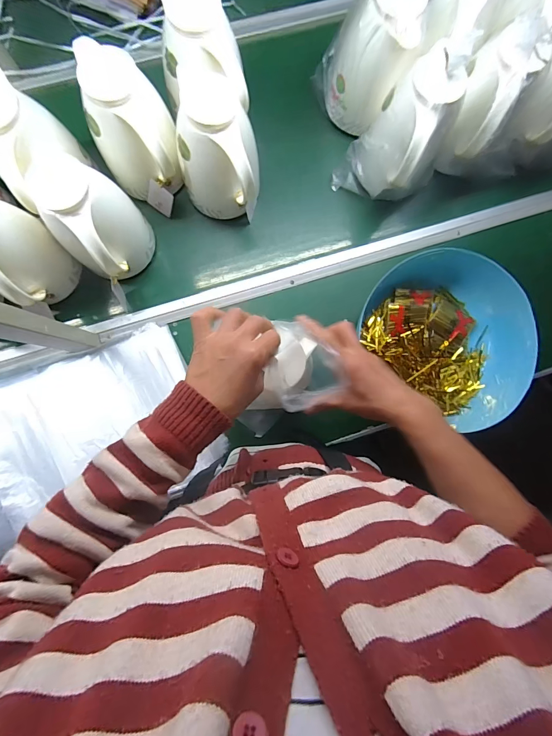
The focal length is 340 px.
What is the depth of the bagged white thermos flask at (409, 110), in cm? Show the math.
Opposite edges: (469, 45), (359, 194)
Real size ≈ 34.2 cm
Size in pixels = √((469 - 359)² + (194 - 45)²) = 185 px
Depth = focal length × real size / size in pixels = 340 × 34.2 / 185 = 62.9 cm
